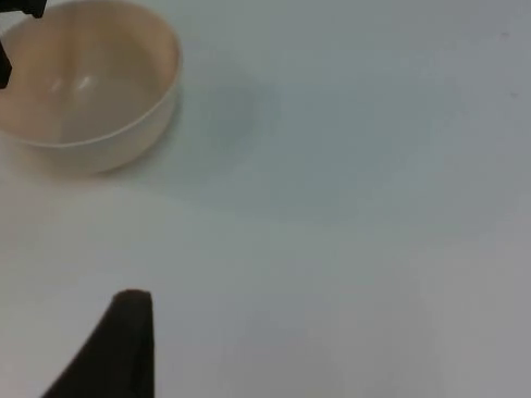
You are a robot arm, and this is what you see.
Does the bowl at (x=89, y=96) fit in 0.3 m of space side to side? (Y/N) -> Y.
